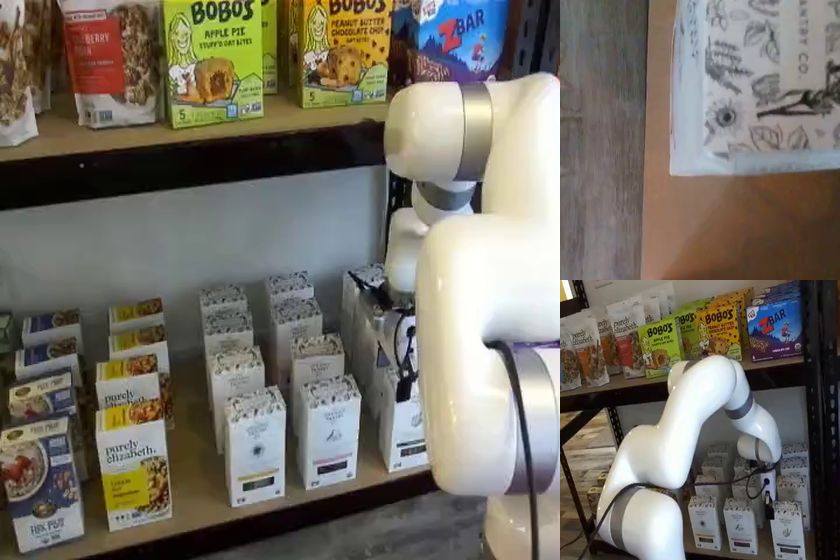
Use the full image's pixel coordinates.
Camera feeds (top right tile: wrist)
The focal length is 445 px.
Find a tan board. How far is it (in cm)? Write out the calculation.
Location: (738, 223)
Endpoints: (644, 177), (838, 177)
Size in the image = 838 - 644 = 194 px
True size ≈ 14.3 cm
Distance = focal length · true size / size in the image = 445 · 14.3 / 194 = 32.8 cm
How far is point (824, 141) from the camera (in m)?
0.144
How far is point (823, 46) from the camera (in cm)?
14.6
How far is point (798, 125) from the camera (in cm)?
14.5
